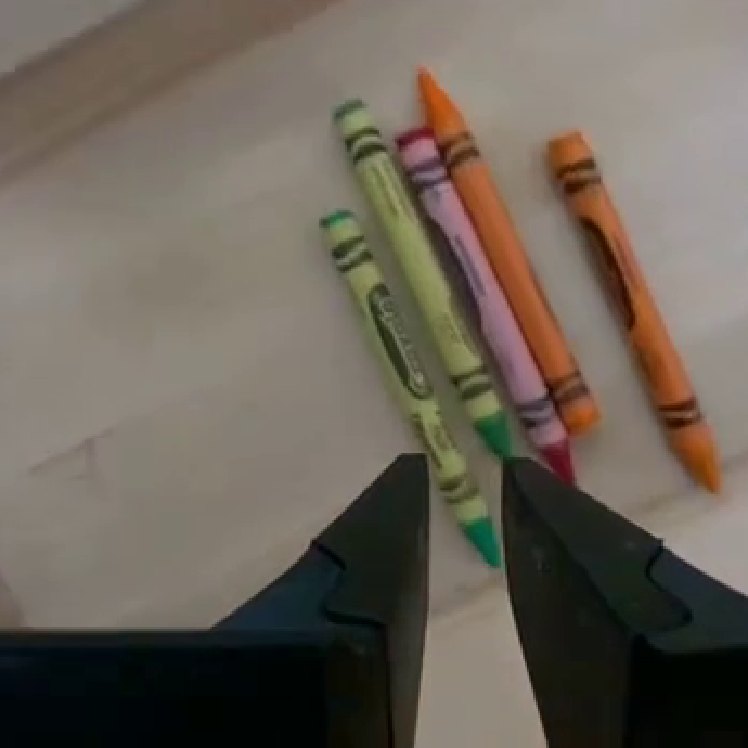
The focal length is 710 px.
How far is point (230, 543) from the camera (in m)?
0.18
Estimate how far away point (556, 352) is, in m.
0.17
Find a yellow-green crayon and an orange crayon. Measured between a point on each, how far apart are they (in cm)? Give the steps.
Yellow-green crayon: at (408, 380), depth ≈ 16.7 cm
Orange crayon: at (566, 155), depth ≈ 16.2 cm
Gap in the image plane ≈ 6.4 cm
Depth gap = 16.7 − 16.2 = 0.5 cm
Distance = √(gap in the image plane² + depth gap²) = √(6.4² + 0.5²) = 6.4 cm
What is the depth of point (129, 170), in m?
0.17
